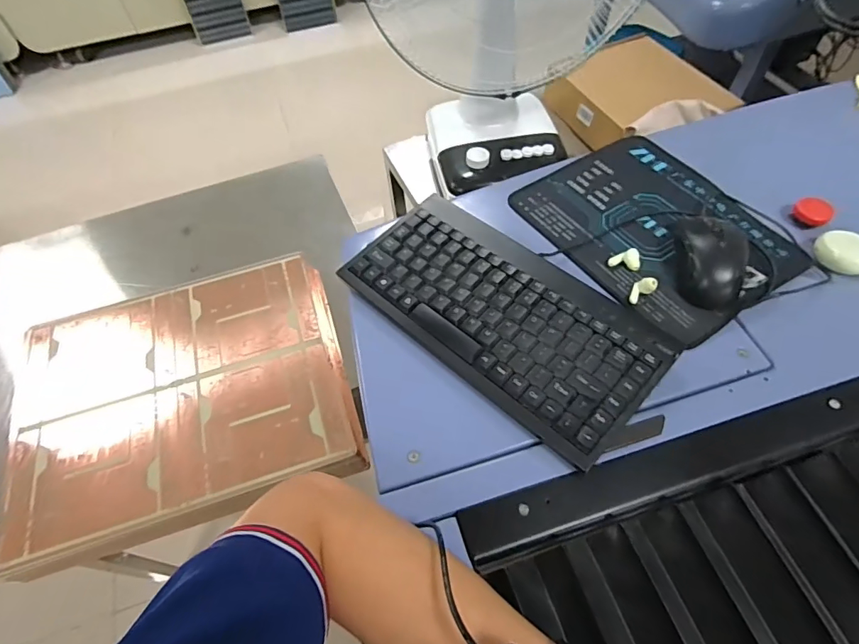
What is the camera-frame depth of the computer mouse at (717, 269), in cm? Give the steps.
Edges: (712, 217), (712, 310)
True size parallel to the image plane ≈ 9.1 cm
Size in the image = 310 − 217 = 93 px
Focal length ≈ 470 px
Distance from the camera = focal length × true size / size in the image = 470 × 9.1 / 93 = 46.0 cm
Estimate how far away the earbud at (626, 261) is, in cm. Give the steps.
Edges: (607, 259), (641, 259)
True size parallel to the image plane ≈ 3.4 cm
Size in the image = 641 − 607 = 34 px
Distance from the camera = focal length × true size / size in the image = 470 × 3.4 / 34 = 47.0 cm
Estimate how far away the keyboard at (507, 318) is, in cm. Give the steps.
Edges: (391, 224), (634, 414)
True size parallel to the image plane ≈ 28.6 cm
Size in the image = √((634 − 391)² + (414 − 224)²) = 308 px
Distance from the camera = focal length × true size / size in the image = 470 × 28.6 / 308 = 43.6 cm
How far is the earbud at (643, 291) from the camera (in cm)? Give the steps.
Edges: (627, 299), (657, 279)
True size parallel to the image plane ≈ 3.4 cm
Size in the image = √((657 − 627)² + (299 − 279)²) = 36 px
Distance from the camera = focal length × true size / size in the image = 470 × 3.4 / 36 = 44.4 cm
